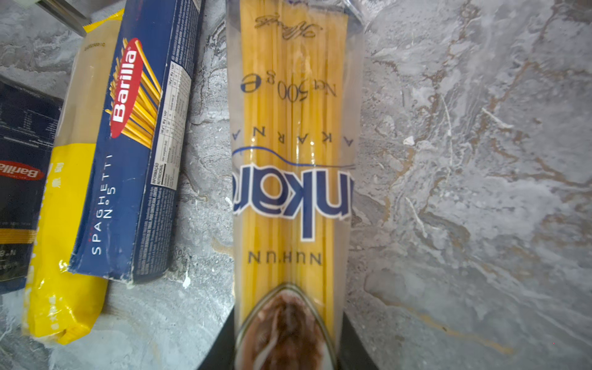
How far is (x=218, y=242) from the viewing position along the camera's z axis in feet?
0.513

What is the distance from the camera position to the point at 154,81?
161 mm

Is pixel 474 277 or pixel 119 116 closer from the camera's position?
pixel 474 277

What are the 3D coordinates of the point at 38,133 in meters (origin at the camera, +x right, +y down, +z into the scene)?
(-0.267, -0.050, 0.226)

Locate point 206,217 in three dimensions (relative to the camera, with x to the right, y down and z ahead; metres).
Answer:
(-0.059, 0.027, 0.164)

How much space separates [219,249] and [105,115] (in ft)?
0.481

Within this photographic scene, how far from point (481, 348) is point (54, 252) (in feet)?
0.957

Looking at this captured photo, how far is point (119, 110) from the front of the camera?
0.160 metres

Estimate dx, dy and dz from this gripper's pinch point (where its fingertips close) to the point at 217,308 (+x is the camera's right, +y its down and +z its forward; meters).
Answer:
(-0.044, 0.034, 0.053)

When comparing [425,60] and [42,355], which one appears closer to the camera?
[425,60]

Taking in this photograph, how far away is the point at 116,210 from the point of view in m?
0.142

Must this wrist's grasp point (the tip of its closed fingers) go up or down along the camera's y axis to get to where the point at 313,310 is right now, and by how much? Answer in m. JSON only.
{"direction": "up", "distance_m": 0.020}

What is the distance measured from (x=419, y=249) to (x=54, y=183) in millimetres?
289

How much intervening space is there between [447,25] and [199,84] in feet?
0.637

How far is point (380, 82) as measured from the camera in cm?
14.2

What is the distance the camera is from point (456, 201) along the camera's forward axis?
4.54 inches

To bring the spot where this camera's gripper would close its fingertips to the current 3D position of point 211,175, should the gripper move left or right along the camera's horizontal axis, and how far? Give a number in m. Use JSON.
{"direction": "left", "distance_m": 0.056}

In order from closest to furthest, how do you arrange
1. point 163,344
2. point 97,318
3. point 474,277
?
1. point 474,277
2. point 163,344
3. point 97,318

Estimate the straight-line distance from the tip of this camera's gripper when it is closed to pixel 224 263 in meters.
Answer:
0.070

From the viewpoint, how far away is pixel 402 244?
0.119 m

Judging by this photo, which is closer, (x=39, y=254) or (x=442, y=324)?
(x=442, y=324)

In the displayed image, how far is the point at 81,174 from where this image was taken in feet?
0.596

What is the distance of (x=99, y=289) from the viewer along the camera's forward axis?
0.568ft

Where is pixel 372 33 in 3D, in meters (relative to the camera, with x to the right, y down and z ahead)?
(0.067, -0.101, 0.151)

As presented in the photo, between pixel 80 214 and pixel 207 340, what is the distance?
0.145 m

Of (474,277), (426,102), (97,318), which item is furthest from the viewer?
(97,318)

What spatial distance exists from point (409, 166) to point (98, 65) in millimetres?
294
